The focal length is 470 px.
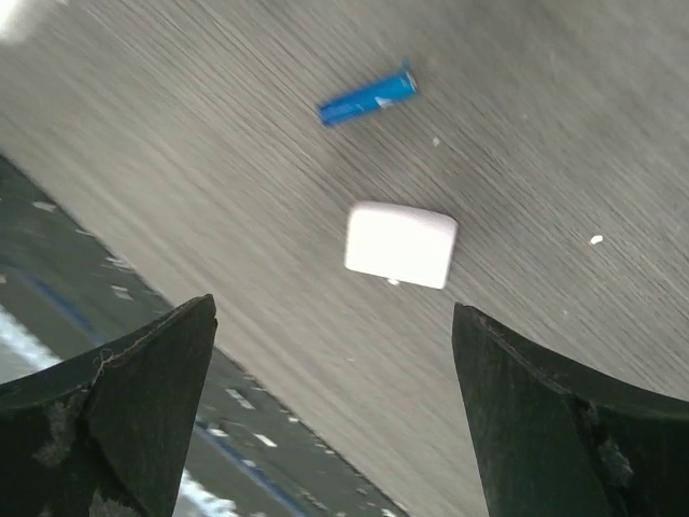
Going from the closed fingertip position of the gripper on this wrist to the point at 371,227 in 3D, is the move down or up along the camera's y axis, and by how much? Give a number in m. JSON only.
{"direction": "up", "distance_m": 0.032}

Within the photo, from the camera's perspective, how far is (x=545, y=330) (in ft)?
0.73

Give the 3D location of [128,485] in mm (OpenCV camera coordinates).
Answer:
(-43, 45, 90)

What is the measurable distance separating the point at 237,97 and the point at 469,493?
0.829 feet

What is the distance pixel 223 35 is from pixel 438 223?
0.13 meters

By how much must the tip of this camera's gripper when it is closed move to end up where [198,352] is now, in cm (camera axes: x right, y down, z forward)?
(-3.8, 1.0, -1.6)

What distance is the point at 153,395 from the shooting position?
0.10m

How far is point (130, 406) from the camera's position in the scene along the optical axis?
0.299 feet

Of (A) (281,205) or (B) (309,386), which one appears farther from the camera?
(B) (309,386)

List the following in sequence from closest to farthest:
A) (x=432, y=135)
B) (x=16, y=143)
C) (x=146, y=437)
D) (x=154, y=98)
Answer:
(x=146, y=437) < (x=432, y=135) < (x=154, y=98) < (x=16, y=143)

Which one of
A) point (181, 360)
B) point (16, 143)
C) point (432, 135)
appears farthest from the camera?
point (16, 143)

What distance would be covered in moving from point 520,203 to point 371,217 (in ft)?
0.21

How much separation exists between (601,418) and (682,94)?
0.16m

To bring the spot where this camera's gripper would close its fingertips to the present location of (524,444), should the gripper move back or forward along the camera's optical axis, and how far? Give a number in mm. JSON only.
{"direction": "back", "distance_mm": 58}

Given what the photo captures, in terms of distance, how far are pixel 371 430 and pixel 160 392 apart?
0.623 ft

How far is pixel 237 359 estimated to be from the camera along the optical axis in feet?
0.91

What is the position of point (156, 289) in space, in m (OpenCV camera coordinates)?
(-0.111, 0.018, 0.274)

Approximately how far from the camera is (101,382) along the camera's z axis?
0.08 m

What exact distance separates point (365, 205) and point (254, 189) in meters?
0.06

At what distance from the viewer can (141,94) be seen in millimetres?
229

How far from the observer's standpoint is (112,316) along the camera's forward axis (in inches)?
11.41

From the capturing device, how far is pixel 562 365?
0.303 ft

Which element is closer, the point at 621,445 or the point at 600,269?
the point at 621,445

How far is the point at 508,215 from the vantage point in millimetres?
206

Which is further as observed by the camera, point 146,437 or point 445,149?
point 445,149

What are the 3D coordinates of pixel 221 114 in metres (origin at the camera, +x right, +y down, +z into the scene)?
(-0.059, -0.069, 0.223)

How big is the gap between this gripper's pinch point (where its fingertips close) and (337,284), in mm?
92
